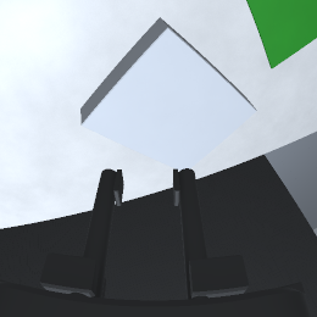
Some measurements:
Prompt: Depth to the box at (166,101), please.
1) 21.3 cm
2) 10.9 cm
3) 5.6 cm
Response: 1

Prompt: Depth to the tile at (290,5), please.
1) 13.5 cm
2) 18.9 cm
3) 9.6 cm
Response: 2

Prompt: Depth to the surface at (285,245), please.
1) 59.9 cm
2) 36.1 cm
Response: 1

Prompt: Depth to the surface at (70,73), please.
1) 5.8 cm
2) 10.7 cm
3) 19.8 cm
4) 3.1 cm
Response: 3

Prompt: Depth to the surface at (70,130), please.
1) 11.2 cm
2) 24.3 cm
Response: 2

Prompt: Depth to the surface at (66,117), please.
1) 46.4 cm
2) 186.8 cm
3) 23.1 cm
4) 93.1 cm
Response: 3

